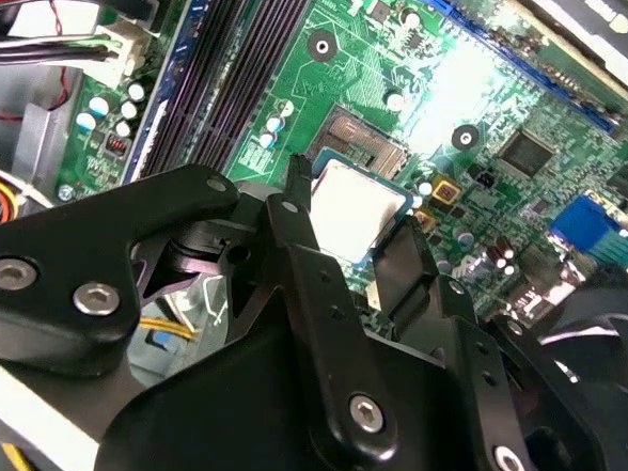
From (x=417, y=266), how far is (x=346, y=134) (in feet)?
0.264

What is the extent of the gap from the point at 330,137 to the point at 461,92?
59 mm

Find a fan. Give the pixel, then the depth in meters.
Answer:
(607, 333), 0.168 meters

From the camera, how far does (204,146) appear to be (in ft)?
0.618

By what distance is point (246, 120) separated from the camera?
0.184m

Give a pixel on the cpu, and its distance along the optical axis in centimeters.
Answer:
(350, 197), 14.5 centimeters

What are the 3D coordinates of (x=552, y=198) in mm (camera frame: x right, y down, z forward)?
(117, -18, 204)

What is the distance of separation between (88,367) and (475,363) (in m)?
0.072

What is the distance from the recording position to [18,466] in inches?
7.48

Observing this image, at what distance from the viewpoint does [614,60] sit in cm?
10.6

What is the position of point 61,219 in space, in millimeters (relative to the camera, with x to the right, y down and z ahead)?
(-45, -3, 75)

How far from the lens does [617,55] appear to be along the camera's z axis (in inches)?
4.14

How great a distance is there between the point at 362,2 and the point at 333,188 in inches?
3.03

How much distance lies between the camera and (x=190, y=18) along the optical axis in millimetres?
141

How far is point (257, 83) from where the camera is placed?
0.579 ft

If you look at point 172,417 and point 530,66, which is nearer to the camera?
point 172,417

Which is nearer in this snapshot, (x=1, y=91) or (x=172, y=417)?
(x=172, y=417)

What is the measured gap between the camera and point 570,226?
0.200 m

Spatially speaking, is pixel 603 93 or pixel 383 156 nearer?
pixel 603 93
